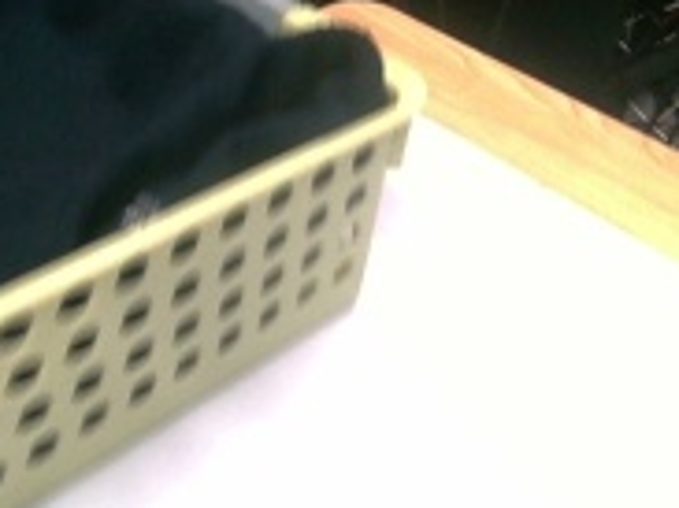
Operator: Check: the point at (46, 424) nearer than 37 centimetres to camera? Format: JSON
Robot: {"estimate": true}
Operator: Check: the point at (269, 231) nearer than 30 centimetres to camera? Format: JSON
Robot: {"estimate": true}
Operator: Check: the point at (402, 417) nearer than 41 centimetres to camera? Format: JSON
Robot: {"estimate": true}
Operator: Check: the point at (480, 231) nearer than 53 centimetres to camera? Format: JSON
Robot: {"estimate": true}
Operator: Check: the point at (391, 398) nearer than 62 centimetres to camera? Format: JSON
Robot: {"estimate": true}
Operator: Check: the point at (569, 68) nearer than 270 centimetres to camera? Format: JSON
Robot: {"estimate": true}
